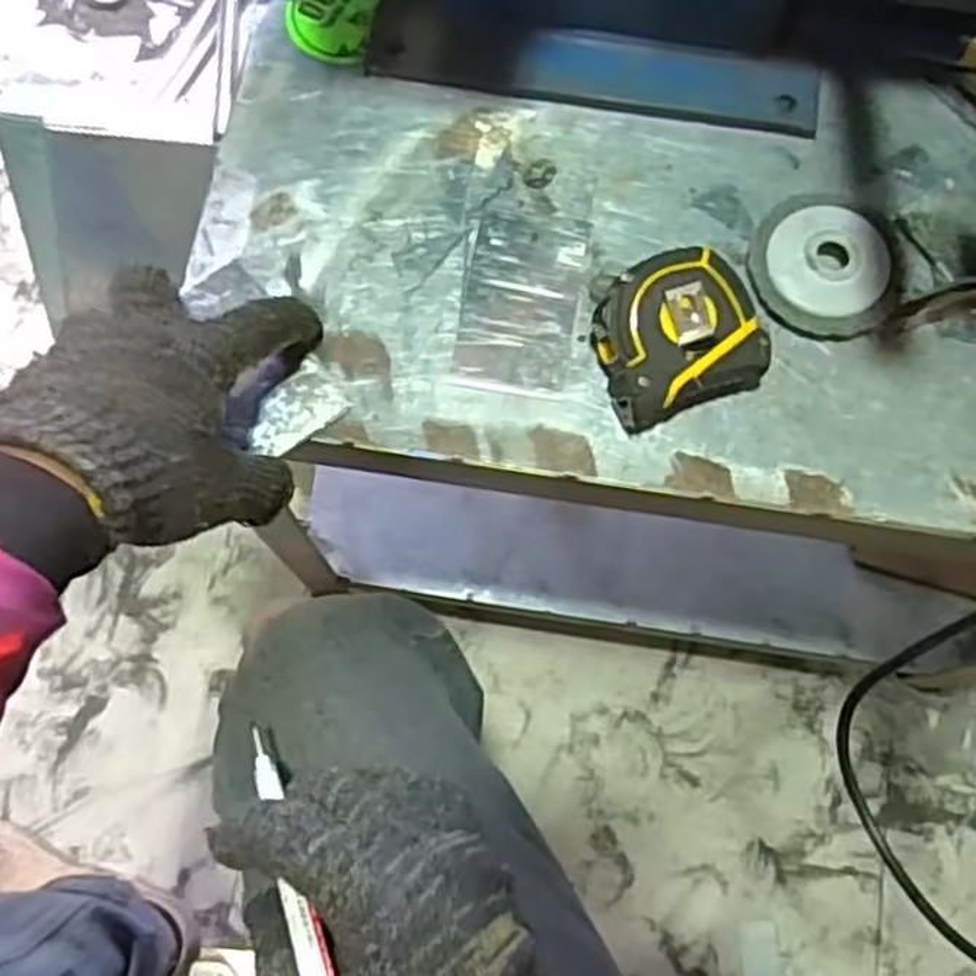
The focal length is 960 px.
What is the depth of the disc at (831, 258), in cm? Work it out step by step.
Edge pixels: (747, 269), (898, 270)
Real span ~ 7.5 cm
Span in the image = sqrt((898 - 747)**2 + (270 - 269)**2) = 151 px
Distance = focal length * real span / span in the image = 960 * 7.5 / 151 = 47.7 cm
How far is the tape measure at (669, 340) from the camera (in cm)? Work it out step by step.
Edge pixels: (597, 362), (753, 302)
Real span ~ 7.8 cm
Span in the image = sqrt((753 - 597)**2 + (362 - 302)**2) = 167 px
Distance = focal length * real span / span in the image = 960 * 7.8 / 167 = 44.8 cm
